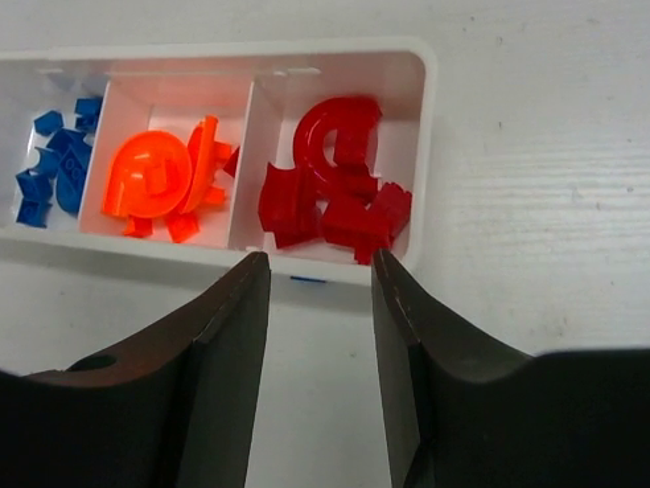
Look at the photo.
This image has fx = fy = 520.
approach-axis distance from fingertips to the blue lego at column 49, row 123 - 0.166 meters
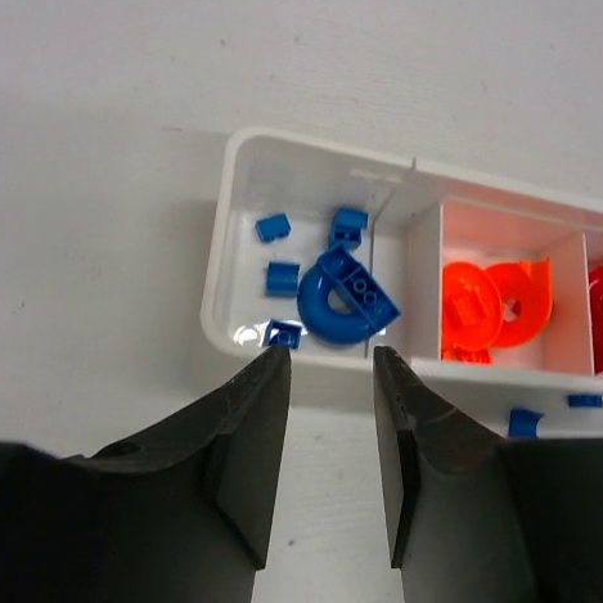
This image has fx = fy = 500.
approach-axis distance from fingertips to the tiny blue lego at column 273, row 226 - 0.111 meters
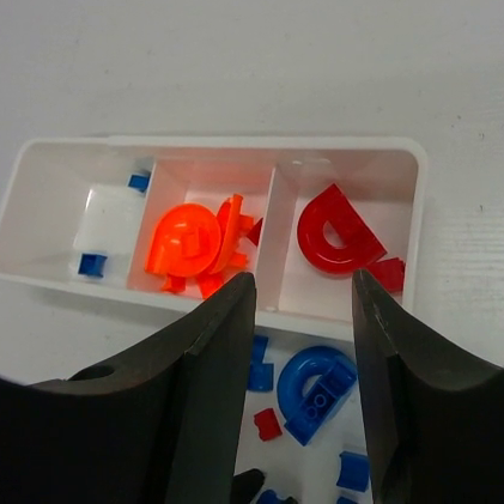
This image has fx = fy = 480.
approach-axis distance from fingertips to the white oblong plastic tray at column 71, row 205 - 0.160 meters
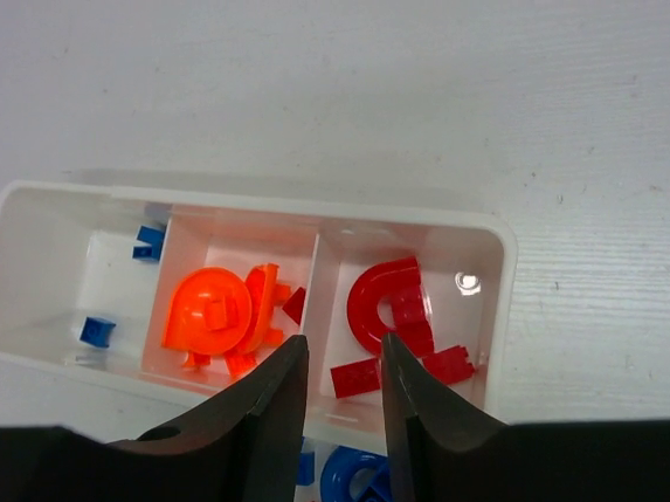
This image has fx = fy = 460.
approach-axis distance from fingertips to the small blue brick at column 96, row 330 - 0.082 meters
